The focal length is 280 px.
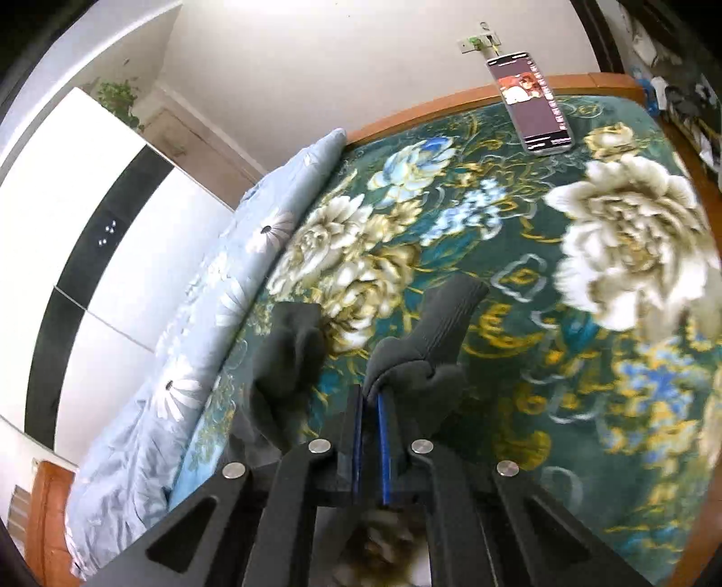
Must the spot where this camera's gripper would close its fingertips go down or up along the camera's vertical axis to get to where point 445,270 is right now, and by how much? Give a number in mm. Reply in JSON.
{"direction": "up", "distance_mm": 86}

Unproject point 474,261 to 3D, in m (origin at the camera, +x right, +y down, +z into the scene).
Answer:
(0.117, -0.058, 0.278)

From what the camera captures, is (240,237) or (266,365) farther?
(240,237)

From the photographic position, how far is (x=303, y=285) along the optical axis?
488 millimetres

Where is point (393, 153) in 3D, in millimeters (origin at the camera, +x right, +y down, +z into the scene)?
(61, -359, 536)

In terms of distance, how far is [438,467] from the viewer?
6.5cm

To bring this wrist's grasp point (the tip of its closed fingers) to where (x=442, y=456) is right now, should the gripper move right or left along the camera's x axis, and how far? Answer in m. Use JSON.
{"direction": "right", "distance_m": 0.021}

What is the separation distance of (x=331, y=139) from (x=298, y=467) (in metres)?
0.84

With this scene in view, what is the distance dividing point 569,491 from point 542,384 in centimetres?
9.0

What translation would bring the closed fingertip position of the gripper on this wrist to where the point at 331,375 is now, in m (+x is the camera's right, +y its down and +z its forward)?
(-0.043, 0.038, 0.204)

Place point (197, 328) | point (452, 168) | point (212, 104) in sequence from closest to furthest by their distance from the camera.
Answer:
point (452, 168), point (197, 328), point (212, 104)

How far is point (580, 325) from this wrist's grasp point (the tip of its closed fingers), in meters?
0.18

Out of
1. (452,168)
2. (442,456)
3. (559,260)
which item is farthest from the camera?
(452,168)

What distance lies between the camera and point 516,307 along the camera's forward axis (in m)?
0.22

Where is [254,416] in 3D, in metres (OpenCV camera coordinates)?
(-0.131, 0.118, 0.287)

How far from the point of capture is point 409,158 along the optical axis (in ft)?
1.57

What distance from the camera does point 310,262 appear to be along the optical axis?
51.4cm

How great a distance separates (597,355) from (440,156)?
40.7 centimetres

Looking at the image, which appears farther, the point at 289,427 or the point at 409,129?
the point at 409,129

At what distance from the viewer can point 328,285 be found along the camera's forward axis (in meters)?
0.44

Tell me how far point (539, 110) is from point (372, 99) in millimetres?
1826

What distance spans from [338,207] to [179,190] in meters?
1.45

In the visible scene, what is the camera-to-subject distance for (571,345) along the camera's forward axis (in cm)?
17.6

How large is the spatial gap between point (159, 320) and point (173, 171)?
0.94 meters

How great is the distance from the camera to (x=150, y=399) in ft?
1.90

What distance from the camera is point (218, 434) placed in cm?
45.0
